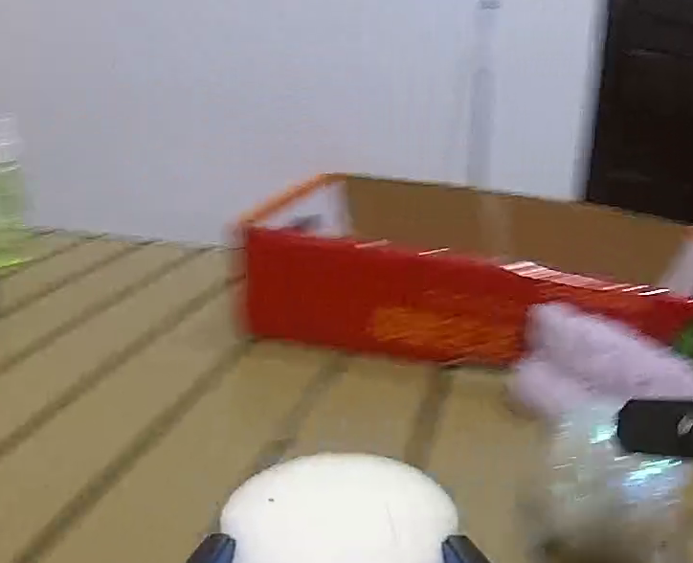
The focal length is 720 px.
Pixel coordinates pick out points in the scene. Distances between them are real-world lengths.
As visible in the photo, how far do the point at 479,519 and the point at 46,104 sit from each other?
6.451ft

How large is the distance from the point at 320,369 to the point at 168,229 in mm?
1564

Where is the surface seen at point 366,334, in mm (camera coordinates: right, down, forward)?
(12, 32, 427)

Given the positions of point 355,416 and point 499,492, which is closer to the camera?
point 499,492

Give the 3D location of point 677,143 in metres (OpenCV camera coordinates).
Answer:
(1.766, -0.789, 3.520)

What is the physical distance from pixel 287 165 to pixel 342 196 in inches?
44.60

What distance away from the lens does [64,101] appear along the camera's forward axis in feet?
6.174

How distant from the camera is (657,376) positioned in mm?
318

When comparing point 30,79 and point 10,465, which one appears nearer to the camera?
point 10,465

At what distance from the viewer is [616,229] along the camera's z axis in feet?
1.923

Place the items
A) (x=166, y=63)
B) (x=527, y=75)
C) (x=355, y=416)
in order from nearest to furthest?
(x=355, y=416)
(x=527, y=75)
(x=166, y=63)

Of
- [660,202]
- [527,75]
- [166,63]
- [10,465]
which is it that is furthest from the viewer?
[660,202]

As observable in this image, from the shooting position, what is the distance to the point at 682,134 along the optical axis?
3497mm

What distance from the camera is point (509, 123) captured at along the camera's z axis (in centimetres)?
157.3

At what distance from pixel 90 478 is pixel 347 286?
193mm

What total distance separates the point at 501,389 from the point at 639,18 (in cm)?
366.4

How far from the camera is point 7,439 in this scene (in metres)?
0.310

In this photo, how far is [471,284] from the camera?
40.2 centimetres

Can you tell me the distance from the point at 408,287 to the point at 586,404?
0.511 ft

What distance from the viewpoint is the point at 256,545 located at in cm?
13.3

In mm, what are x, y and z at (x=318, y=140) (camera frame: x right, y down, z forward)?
(-67, -342, 1706)

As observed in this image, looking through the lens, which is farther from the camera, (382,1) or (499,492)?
(382,1)

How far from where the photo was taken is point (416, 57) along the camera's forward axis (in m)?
1.592
